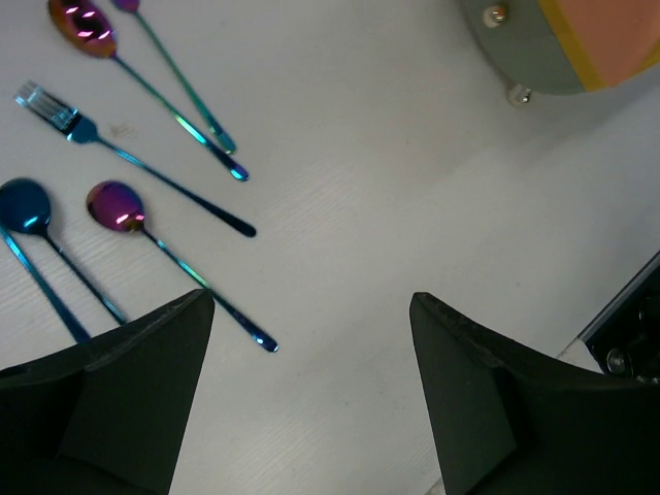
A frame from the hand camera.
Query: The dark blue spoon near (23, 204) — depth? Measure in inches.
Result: Approximately 12.0 in.
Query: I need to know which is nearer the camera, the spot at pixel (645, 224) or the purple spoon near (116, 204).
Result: The purple spoon near (116, 204).
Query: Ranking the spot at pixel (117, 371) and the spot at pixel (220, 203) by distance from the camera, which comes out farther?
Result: The spot at pixel (220, 203).
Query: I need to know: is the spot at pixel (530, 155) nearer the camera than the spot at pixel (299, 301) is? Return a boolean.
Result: False
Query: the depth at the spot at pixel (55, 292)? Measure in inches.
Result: Approximately 12.5 in.
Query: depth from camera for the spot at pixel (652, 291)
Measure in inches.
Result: Approximately 18.3 in.
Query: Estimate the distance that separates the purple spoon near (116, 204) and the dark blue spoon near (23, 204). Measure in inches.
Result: Approximately 2.6 in.
